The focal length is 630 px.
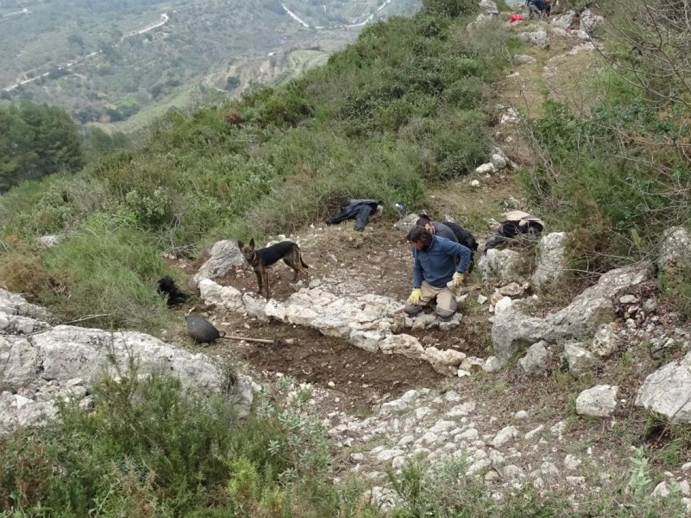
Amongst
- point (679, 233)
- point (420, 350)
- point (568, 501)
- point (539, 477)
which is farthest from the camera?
point (420, 350)

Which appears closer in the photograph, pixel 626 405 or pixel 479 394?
pixel 626 405

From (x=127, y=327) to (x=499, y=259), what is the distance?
11.3ft

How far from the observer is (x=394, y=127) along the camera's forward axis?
1106cm

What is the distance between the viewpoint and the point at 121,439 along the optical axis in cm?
366

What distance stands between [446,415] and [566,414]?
0.87m

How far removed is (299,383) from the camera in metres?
5.23

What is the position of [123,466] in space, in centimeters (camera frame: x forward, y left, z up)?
(343, 115, -109)

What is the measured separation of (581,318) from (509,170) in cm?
524

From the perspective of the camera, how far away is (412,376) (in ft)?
16.8

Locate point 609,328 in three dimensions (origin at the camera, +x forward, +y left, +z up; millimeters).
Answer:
(4176, -1822, -478)

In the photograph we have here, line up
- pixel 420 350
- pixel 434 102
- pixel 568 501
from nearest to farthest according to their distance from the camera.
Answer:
pixel 568 501
pixel 420 350
pixel 434 102

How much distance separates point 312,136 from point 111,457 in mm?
8546

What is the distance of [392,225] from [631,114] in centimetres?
324

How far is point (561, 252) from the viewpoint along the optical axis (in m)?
5.16

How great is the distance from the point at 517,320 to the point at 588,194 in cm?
129

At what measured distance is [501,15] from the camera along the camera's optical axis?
1698 centimetres

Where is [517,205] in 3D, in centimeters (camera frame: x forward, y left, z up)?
(824, -230, 72)

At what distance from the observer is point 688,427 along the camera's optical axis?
325 centimetres

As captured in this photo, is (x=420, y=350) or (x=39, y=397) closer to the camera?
(x=39, y=397)

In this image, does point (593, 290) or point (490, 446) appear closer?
point (490, 446)

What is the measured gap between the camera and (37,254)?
750 cm

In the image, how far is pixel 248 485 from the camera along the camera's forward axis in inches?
119
